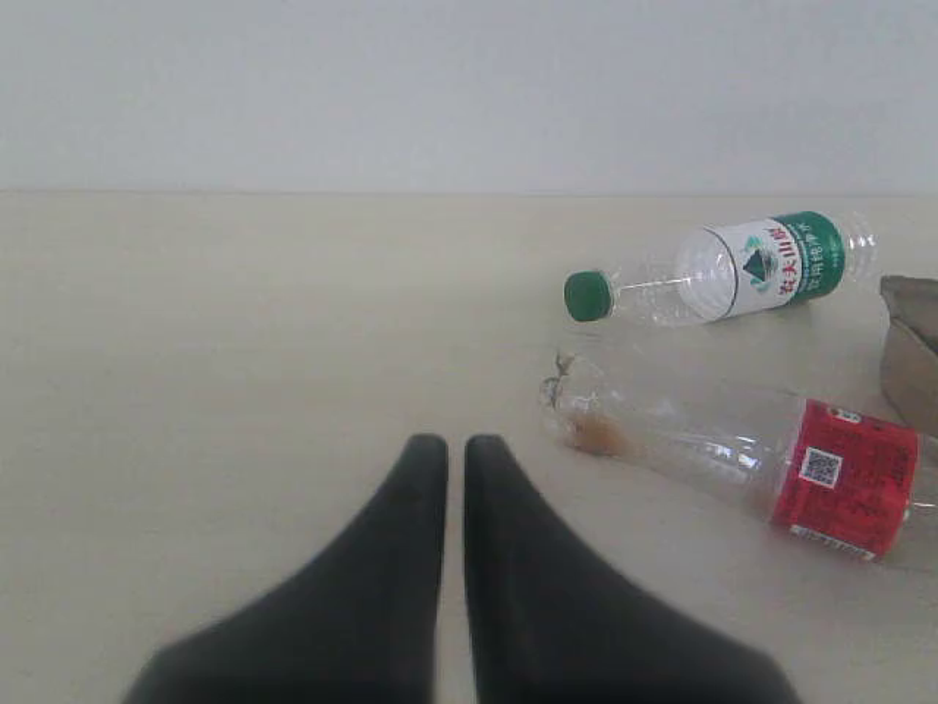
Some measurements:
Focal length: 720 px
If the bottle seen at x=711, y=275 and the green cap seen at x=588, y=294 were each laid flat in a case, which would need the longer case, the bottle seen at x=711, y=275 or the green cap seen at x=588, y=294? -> the bottle
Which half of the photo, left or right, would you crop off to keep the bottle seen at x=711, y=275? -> left
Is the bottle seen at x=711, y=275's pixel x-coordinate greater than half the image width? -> yes
